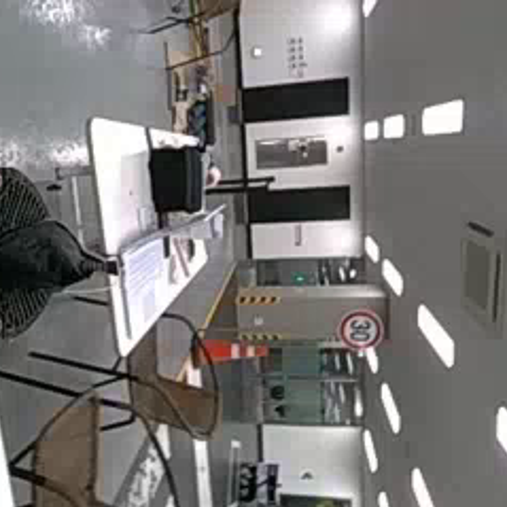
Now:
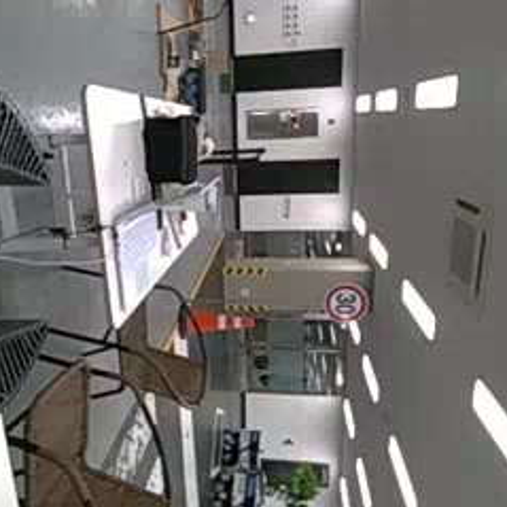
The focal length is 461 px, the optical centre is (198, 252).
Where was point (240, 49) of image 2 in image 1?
[248, 82]
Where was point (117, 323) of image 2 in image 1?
[124, 350]
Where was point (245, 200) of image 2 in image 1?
[256, 228]
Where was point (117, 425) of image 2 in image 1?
[129, 459]
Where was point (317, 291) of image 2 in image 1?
[331, 318]
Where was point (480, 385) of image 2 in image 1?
[504, 412]
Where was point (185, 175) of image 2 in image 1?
[190, 203]
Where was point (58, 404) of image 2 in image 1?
[66, 437]
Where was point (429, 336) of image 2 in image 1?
[448, 362]
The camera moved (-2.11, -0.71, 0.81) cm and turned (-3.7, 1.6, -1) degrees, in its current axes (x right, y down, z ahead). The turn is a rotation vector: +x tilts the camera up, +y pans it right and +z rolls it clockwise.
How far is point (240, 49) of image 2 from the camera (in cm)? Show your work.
Match in image 1: (248, 82)
Lens distortion: small
Without the rotation = (248, 82) rotated by (3.7, -1.6, 1) degrees = (239, 49)
Shift in x = 239 - 240 = -1 px, too small to triangulate
Depth by eye ≈ 874.2 cm
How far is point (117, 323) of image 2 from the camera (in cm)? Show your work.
Match in image 1: (124, 350)
Lens distortion: small
Without the rotation = (124, 350) rotated by (3.7, -1.6, 1) degrees = (110, 318)
Shift in x = 110 - 117 = -7 px, too small to triangulate
Depth by eye ≈ 117.6 cm
